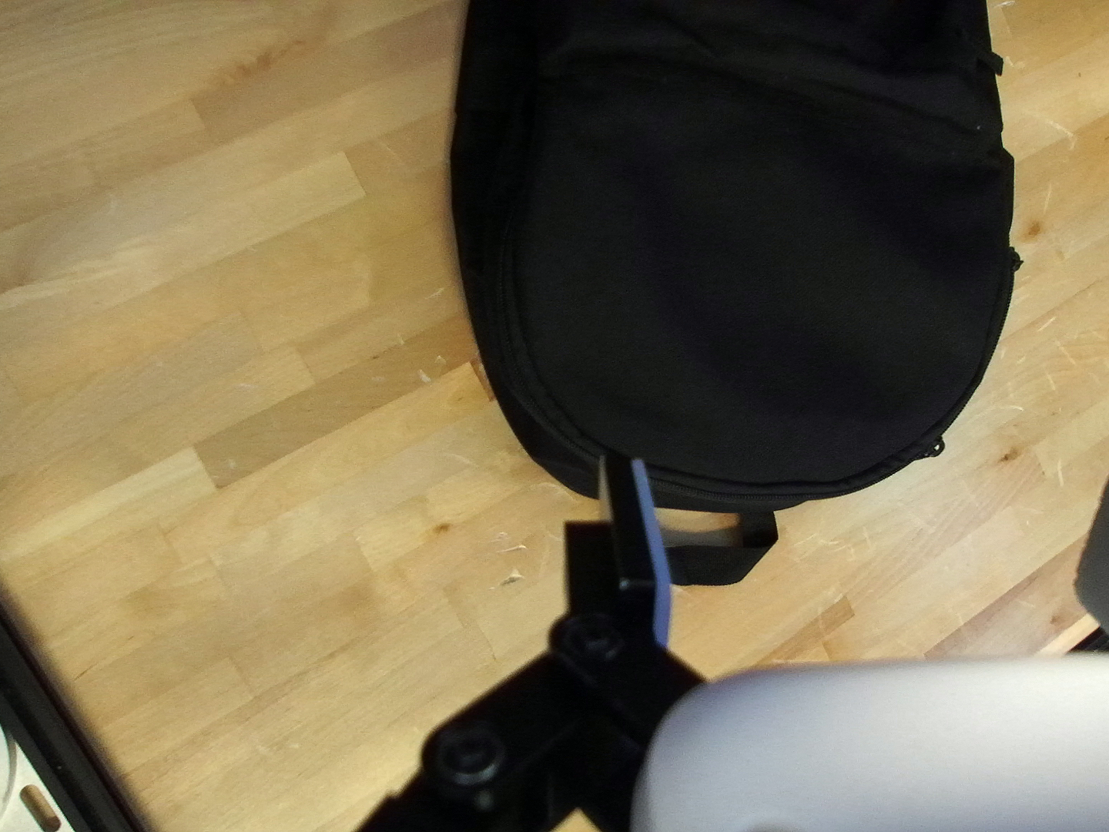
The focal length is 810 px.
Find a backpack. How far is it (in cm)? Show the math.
Position in the image: (735, 166)
Opposite edges: (465, 291), (1010, 291)
Span in pixels = 1010 - 465 = 545 px
Real span ~ 30.9 cm
Distance from the camera = focal length * real span / span in pixels = 810 * 30.9 / 545 = 45.9 cm
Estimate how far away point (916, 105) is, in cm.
44.8
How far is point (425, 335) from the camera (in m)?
0.481
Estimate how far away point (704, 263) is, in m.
0.422
